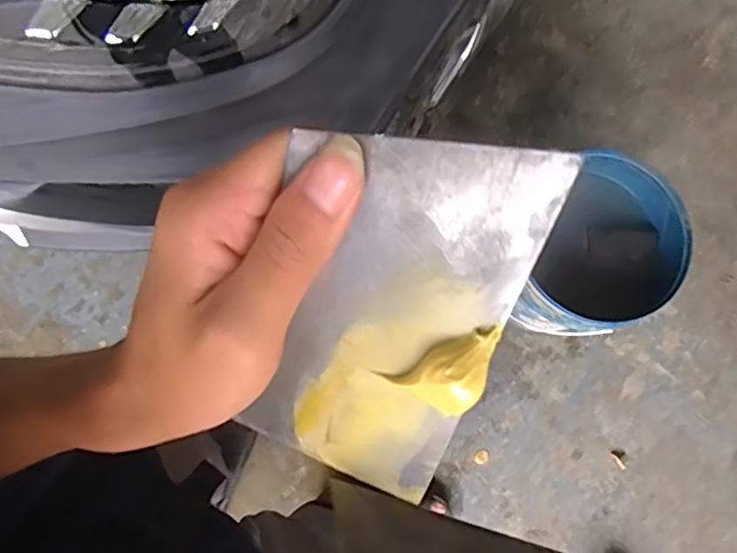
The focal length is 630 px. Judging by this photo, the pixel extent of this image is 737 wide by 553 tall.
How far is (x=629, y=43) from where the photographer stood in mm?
1543

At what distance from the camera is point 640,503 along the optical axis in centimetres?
137.3

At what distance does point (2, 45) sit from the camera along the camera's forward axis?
0.602 m

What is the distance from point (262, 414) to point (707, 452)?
1484 millimetres

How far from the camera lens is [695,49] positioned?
1546 millimetres

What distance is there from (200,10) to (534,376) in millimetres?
1079

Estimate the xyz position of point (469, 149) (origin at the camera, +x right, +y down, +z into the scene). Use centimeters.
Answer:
(2.6, -3.3, 16.3)

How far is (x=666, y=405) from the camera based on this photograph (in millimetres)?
1410

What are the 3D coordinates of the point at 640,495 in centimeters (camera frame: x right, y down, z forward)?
(59.5, 47.8, 137.7)

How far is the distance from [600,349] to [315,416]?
1325mm

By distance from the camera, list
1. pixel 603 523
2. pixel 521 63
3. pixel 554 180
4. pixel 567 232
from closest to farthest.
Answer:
1. pixel 554 180
2. pixel 567 232
3. pixel 603 523
4. pixel 521 63

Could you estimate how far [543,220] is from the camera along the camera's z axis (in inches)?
6.53

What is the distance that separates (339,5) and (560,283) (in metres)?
0.722

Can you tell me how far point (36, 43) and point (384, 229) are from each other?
1.899 ft

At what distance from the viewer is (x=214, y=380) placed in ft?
0.602

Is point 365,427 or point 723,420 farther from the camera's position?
point 723,420

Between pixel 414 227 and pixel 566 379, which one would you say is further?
pixel 566 379

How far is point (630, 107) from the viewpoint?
60.10 inches

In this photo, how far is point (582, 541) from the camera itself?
1353 mm

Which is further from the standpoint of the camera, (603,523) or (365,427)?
(603,523)

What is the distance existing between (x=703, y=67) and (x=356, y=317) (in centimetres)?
165.7

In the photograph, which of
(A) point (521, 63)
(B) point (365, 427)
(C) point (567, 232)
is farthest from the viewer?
(A) point (521, 63)

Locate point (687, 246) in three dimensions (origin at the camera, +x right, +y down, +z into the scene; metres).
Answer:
(0.547, -0.051, 1.082)
